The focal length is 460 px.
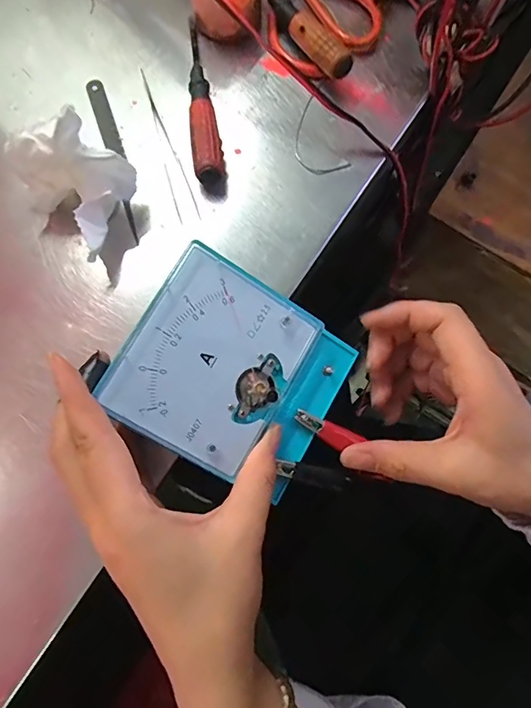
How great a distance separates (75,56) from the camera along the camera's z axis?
32.5 cm

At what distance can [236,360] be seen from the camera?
24.6 cm

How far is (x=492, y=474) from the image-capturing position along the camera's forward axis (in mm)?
237

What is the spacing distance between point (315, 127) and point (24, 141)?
0.586 ft

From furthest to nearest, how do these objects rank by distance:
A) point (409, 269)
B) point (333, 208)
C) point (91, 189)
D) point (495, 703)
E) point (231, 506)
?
point (409, 269), point (495, 703), point (333, 208), point (91, 189), point (231, 506)

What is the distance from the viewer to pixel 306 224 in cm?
29.9

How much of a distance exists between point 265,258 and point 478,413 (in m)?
0.153

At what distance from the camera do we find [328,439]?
0.256 metres

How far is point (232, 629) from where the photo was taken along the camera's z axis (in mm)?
196

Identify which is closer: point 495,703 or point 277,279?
point 277,279

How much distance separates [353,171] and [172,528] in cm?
24.3

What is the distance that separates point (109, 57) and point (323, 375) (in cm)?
26.7

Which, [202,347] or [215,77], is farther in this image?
[215,77]

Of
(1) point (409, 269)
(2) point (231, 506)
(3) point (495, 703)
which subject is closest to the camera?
(2) point (231, 506)

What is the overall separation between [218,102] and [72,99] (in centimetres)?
9.9

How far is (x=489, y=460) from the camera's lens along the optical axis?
236 millimetres

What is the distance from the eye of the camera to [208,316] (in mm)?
243

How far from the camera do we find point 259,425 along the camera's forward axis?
248 millimetres

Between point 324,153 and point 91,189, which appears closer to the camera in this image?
point 91,189

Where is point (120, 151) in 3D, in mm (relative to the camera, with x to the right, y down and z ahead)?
(-98, -136, 312)

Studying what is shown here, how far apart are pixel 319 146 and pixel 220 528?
24.6 cm

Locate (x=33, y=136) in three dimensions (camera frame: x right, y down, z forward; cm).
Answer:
(-12.5, -11.7, 25.0)

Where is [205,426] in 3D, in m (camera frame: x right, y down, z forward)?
(-0.031, 0.037, 0.240)
